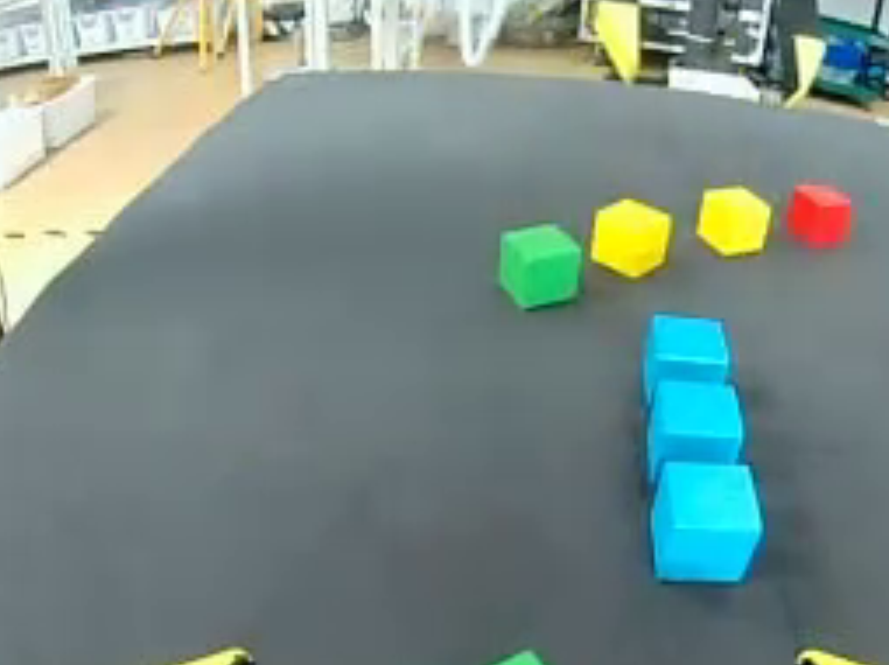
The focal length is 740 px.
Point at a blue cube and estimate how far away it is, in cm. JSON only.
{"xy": [705, 502], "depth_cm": 23.6}
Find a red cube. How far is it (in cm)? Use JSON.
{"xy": [820, 211], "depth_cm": 44.2}
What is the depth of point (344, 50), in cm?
330.5
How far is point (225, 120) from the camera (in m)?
0.570
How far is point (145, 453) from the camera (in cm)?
27.0
